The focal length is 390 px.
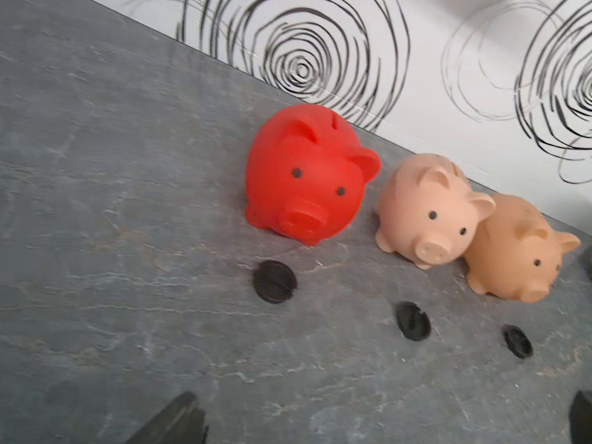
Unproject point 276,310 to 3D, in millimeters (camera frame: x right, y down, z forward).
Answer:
(-11, 62, 321)

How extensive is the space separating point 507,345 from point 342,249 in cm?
20.9

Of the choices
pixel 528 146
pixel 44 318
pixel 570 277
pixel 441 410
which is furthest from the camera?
pixel 528 146

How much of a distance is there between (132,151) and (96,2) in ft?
0.910

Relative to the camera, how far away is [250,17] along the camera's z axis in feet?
1.736

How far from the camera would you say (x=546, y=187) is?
69.1cm

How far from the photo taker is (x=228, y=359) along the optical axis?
0.285 m

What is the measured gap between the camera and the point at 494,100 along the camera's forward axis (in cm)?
58.3

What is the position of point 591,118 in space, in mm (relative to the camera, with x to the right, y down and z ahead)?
(522, -169, 594)

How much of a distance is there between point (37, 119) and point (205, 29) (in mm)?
265

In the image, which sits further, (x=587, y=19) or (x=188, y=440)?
(x=587, y=19)

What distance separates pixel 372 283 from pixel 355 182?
110mm

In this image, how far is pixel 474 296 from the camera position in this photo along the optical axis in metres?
0.432

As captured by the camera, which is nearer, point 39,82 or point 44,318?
point 44,318

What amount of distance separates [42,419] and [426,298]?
11.90 inches

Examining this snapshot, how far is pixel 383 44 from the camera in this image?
0.541 meters

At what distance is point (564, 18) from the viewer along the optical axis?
0.490m

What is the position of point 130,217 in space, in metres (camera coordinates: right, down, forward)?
(-0.116, -0.005, 0.324)

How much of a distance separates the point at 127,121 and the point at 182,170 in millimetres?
64

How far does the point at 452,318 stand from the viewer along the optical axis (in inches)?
15.55

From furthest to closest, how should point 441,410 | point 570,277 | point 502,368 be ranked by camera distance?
point 570,277 > point 502,368 > point 441,410

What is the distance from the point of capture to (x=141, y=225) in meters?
0.323
